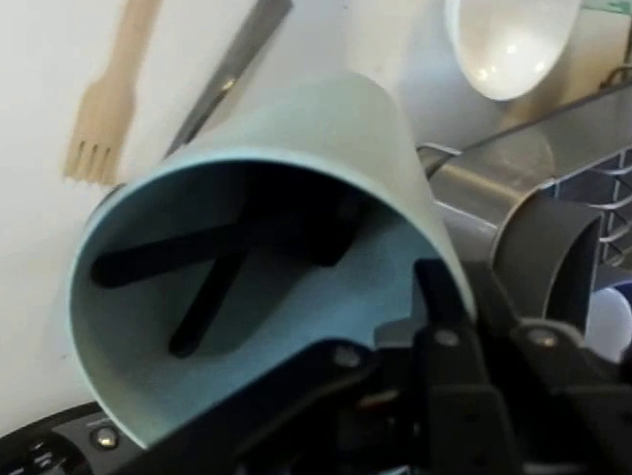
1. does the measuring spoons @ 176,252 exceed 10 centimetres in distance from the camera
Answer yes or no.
yes
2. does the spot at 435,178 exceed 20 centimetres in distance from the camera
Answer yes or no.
yes
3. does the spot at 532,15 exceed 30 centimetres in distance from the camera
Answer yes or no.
yes
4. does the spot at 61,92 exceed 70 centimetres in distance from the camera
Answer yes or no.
no
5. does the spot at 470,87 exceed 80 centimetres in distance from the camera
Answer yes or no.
no
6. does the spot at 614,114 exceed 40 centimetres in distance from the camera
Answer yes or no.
yes
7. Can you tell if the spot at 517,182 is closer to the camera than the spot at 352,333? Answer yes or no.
no
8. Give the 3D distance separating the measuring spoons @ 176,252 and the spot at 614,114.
41.6 centimetres
